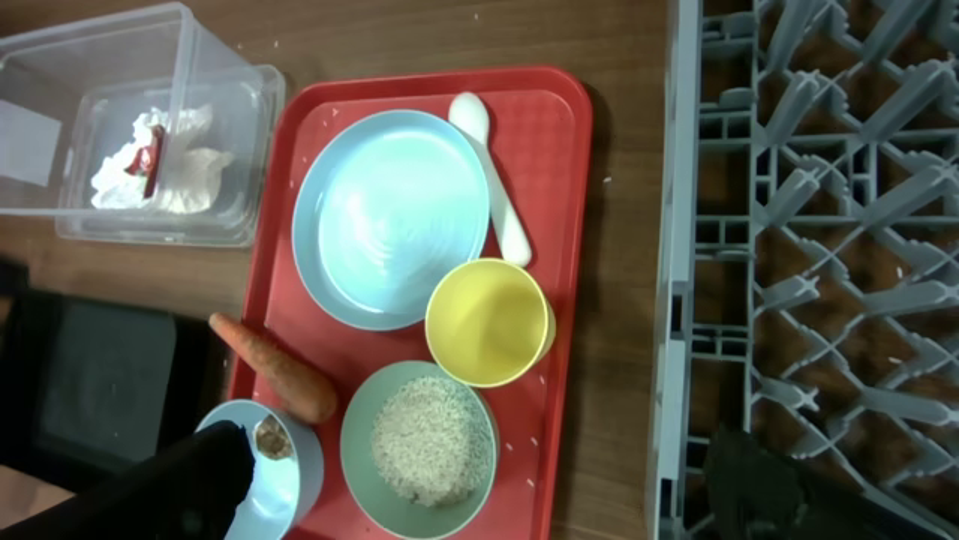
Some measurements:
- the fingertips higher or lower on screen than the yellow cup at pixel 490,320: Lower
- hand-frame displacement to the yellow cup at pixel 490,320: Right by 0.011 m, down by 0.113 m, forward by 0.241 m
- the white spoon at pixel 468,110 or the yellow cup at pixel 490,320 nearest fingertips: The yellow cup
